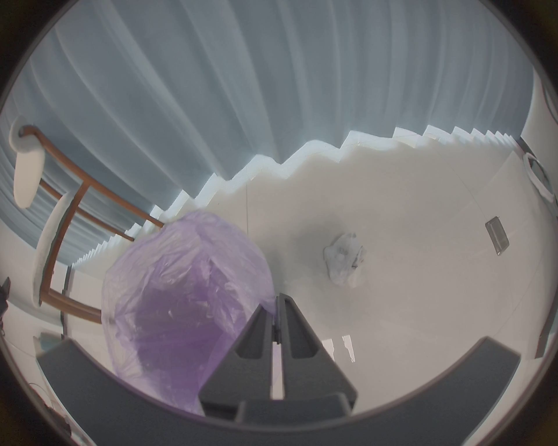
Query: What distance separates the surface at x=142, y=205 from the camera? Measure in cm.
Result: 58.7 cm.
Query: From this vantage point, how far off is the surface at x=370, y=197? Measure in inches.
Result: 15.0 in.
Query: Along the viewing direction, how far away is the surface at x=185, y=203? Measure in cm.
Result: 60.8 cm.
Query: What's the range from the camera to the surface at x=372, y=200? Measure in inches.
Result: 14.8 in.
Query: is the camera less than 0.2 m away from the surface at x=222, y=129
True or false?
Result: False.
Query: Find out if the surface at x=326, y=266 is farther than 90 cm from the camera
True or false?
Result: False.
